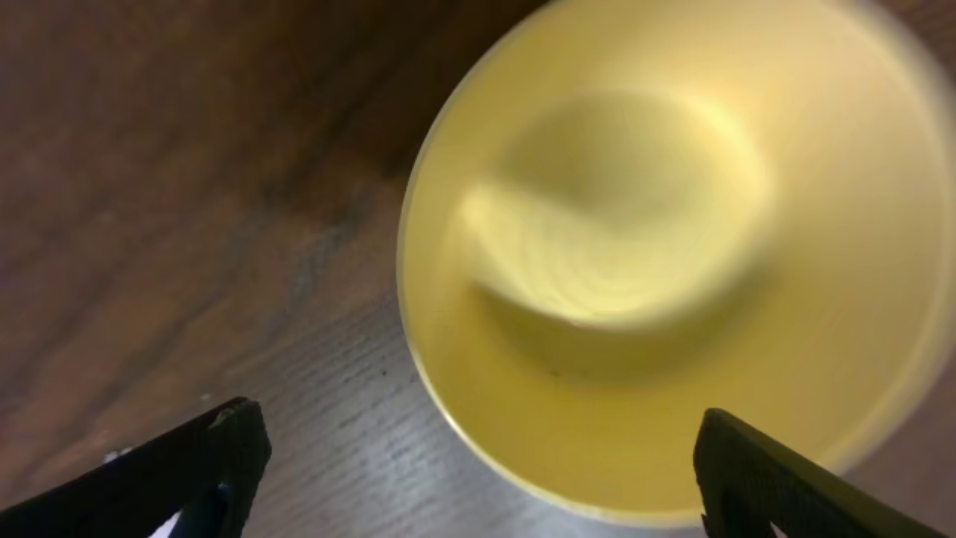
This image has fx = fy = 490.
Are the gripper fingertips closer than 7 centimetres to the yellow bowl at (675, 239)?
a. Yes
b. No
b

